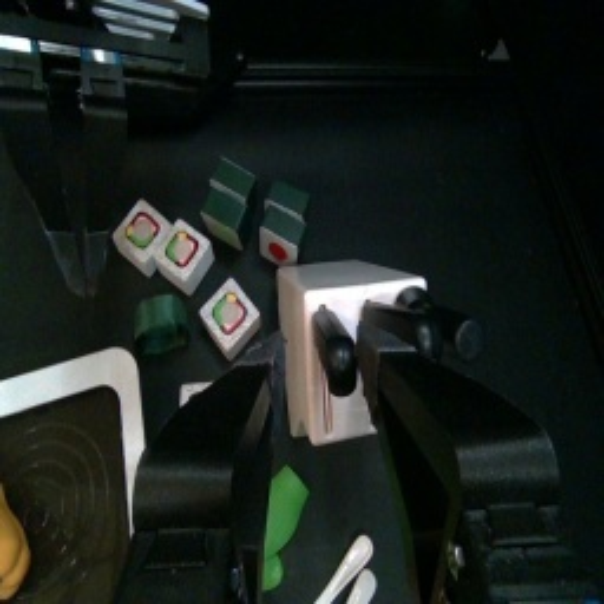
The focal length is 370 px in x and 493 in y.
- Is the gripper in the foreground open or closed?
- The gripper is open, with its jaws apart.
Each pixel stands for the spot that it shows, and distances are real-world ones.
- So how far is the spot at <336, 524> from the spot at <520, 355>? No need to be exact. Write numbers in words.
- Twenty-one centimetres
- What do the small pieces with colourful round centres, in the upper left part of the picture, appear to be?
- Toy sushi rolls
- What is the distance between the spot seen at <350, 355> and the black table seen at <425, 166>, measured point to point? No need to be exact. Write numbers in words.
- Thirty-one centimetres
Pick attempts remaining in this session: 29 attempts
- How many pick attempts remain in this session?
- There are 29 attempts remaining in this session.
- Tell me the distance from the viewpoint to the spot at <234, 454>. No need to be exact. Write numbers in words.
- Eight centimetres
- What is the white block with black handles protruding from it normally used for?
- Holding knives
